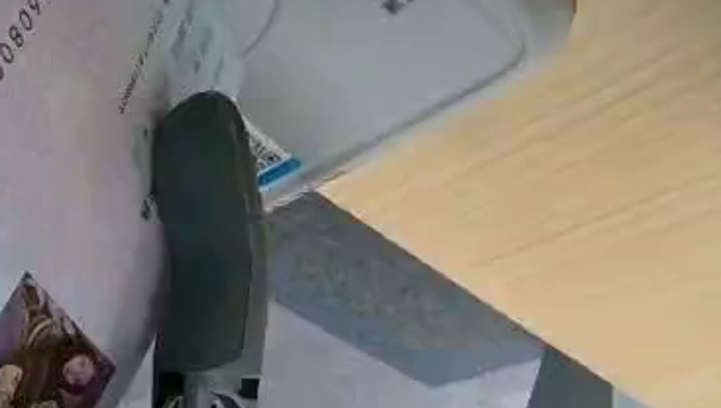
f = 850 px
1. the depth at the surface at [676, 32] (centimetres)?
Maybe 18.0 centimetres.
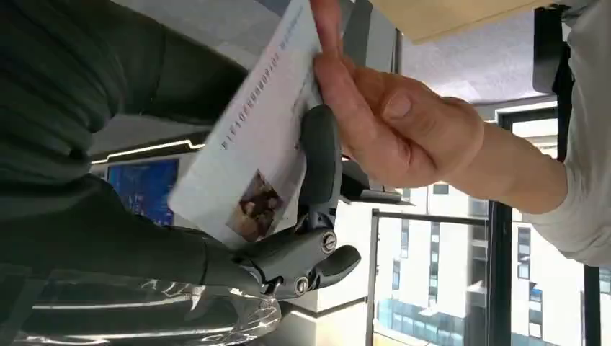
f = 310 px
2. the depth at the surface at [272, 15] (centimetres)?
Maybe 173.7 centimetres.
